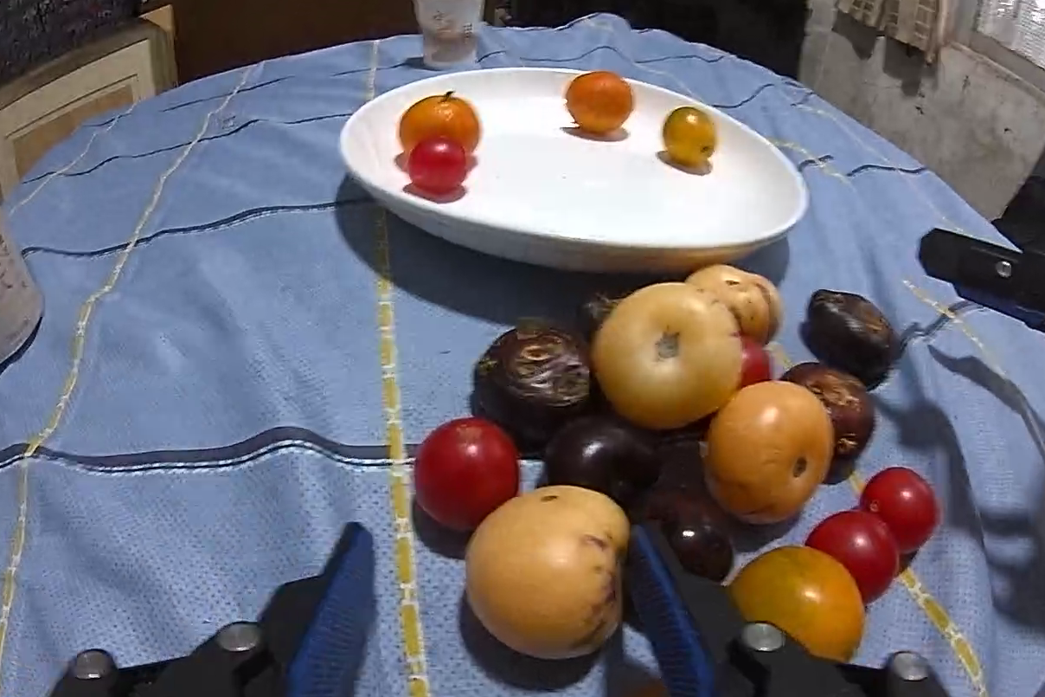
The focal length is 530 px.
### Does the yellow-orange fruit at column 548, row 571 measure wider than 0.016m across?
Yes

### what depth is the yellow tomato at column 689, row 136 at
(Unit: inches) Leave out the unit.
11

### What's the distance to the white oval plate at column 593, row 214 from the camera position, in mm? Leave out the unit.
249

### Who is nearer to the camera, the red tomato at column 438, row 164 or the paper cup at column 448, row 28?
red tomato

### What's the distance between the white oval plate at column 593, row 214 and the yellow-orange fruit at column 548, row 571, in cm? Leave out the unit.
20

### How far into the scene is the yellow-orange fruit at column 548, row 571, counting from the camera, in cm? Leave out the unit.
10

